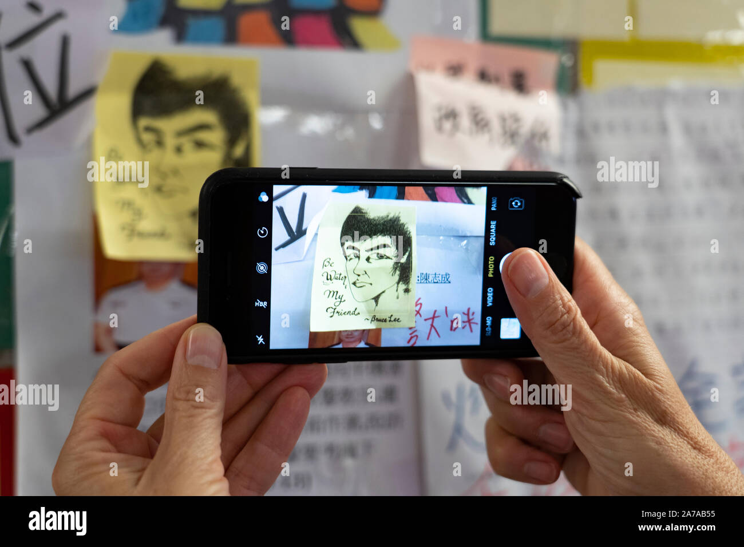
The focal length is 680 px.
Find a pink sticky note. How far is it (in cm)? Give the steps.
Pixel: (486, 62)
Endpoints: (411, 52), (555, 73)
Span in pixels = √((555 - 411)² + (73 - 52)²) = 146 px
True span ≈ 7.6 cm
Distance from the camera = focal length · true span / span in pixels = 680 · 7.6 / 146 = 35.4 cm
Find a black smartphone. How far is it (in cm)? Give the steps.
Pixel: (372, 260)
Endpoints: (200, 272), (572, 245)
Span in pixels = √((572 - 200)² + (272 - 245)²) = 373 px
True span ≈ 14.0 cm
Distance from the camera = focal length · true span / span in pixels = 680 · 14.0 / 373 = 25.5 cm
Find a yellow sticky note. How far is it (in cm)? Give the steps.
Pixel: (167, 147)
Endpoints: (118, 259), (206, 56)
Span in pixels = √((206 - 118)² + (259 - 56)²) = 221 px
True span ≈ 10.5 cm
Distance from the camera = focal length · true span / span in pixels = 680 · 10.5 / 221 = 32.3 cm
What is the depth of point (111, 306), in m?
0.325
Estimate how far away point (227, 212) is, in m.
0.244
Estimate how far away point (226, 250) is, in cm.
24.4
